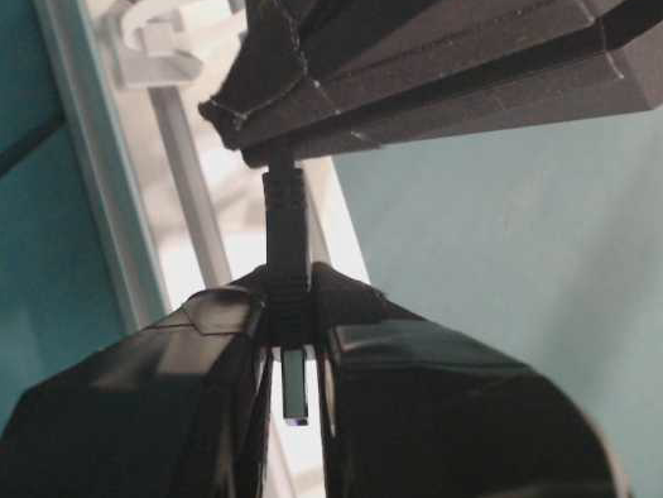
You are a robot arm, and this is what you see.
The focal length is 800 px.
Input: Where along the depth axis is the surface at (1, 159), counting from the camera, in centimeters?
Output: Approximately 19.0 centimeters.
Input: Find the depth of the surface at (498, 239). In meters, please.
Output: About 0.279 meters from the camera.
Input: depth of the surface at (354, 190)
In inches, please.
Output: Roughly 9.8 inches.
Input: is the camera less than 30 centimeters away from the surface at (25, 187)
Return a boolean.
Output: True
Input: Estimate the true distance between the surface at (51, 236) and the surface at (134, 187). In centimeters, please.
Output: Looks like 2.7 centimeters.
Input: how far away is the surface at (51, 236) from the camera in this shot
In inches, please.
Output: 7.6 inches from the camera.
